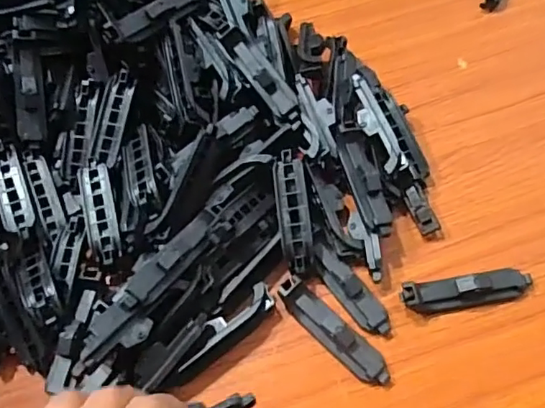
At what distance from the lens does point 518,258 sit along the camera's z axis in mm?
325

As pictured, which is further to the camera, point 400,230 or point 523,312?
point 400,230

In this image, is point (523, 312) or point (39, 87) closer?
point (523, 312)

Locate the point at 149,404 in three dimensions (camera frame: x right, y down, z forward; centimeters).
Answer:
(-5.2, 8.6, 23.1)

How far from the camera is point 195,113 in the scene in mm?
336

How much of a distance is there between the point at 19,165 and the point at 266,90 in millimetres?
165

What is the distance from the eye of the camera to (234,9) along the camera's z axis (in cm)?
36.3

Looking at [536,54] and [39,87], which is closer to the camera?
[39,87]

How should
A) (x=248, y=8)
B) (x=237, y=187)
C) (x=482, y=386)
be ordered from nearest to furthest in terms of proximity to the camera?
(x=482, y=386), (x=237, y=187), (x=248, y=8)

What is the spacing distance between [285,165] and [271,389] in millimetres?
127

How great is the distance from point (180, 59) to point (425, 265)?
0.197 meters

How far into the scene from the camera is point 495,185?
35.0cm

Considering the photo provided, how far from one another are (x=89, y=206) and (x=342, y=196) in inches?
6.13

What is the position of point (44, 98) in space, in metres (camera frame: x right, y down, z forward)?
(-0.151, -0.070, 0.357)

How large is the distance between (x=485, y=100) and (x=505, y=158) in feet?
0.160

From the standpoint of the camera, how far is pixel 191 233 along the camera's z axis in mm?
307

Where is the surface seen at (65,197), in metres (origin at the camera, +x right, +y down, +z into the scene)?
(-0.134, -0.004, 0.350)

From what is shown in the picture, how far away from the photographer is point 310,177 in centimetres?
34.0

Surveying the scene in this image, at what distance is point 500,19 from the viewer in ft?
1.366

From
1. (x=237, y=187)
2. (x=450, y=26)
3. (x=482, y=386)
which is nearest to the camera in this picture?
(x=482, y=386)

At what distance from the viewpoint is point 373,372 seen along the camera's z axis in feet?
0.946

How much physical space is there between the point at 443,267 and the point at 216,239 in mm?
136

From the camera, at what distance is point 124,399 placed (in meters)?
0.237
